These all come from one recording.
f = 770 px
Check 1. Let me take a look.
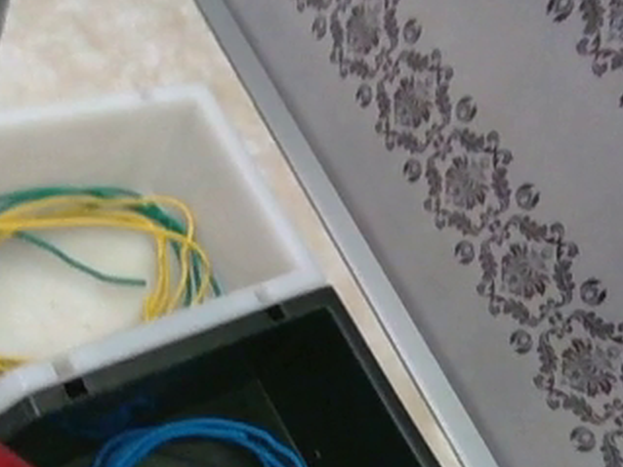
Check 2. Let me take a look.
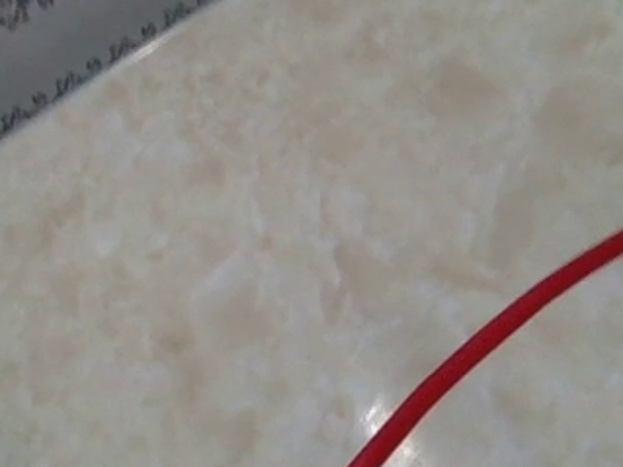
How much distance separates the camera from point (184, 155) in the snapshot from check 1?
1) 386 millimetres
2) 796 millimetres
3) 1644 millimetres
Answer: 1
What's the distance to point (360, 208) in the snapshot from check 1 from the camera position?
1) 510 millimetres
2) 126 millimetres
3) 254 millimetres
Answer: 1
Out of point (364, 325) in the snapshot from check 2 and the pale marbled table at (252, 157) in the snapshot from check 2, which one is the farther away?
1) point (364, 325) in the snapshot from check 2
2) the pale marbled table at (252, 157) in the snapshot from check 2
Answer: 2
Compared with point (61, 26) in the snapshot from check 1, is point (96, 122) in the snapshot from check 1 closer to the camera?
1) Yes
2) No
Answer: 1
